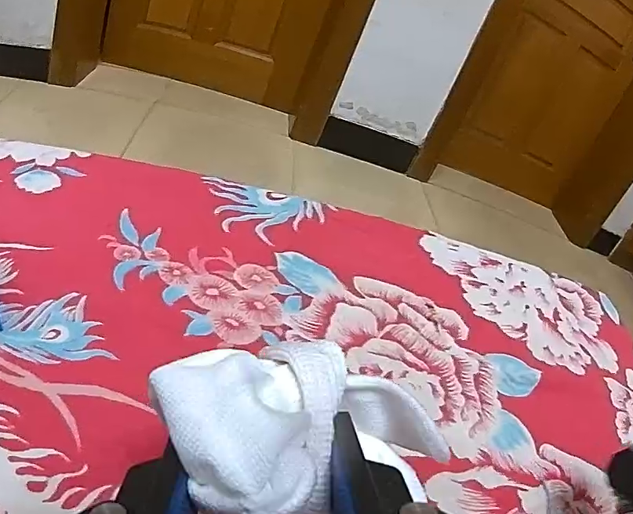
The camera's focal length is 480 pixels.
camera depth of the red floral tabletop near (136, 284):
0.2 meters
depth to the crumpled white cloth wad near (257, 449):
0.1 meters
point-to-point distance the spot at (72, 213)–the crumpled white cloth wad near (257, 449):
0.2 meters
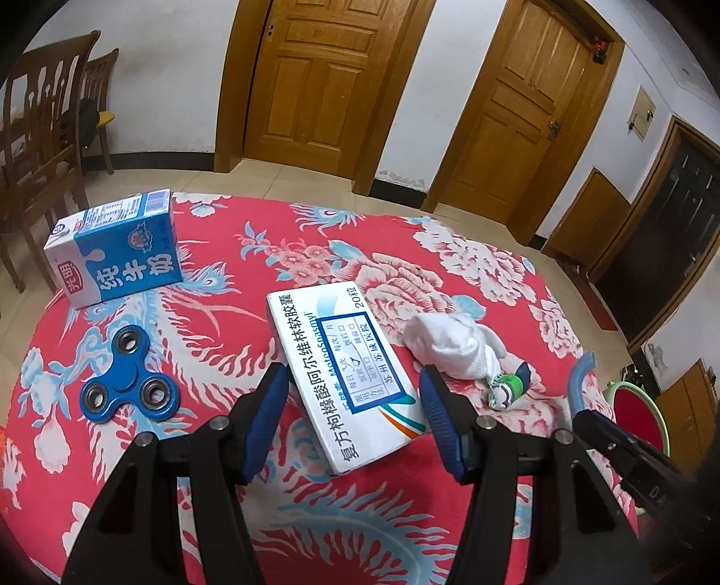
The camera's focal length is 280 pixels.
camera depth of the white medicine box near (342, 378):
0.1 meters
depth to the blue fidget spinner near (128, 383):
0.1 meters
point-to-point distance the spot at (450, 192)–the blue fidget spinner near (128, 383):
2.1 meters
